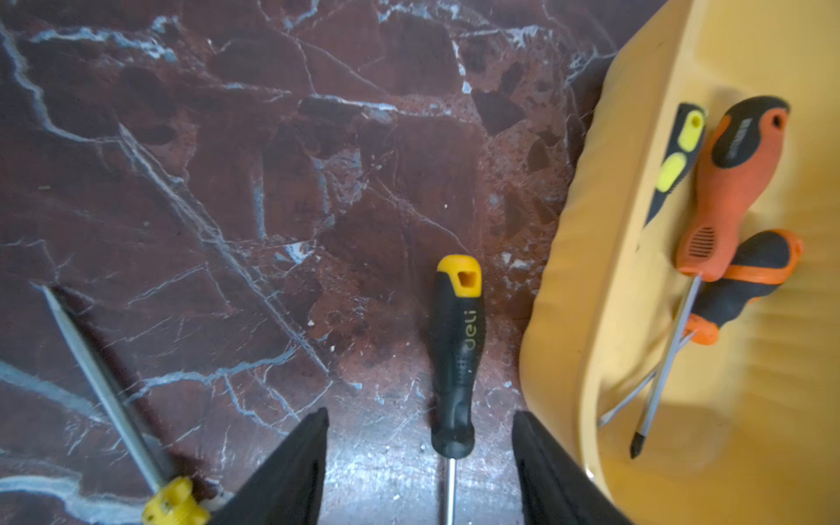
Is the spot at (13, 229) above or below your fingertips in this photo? above
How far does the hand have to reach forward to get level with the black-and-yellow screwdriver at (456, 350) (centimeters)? 3.7
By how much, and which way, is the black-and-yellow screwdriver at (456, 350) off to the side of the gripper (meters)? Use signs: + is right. 0.017
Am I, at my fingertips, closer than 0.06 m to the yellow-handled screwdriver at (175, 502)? no
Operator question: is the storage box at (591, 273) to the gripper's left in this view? no
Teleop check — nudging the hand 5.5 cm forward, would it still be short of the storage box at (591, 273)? no
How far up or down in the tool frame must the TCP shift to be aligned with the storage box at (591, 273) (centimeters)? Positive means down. -3.3
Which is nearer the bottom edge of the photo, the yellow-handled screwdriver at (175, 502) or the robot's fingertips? the yellow-handled screwdriver at (175, 502)
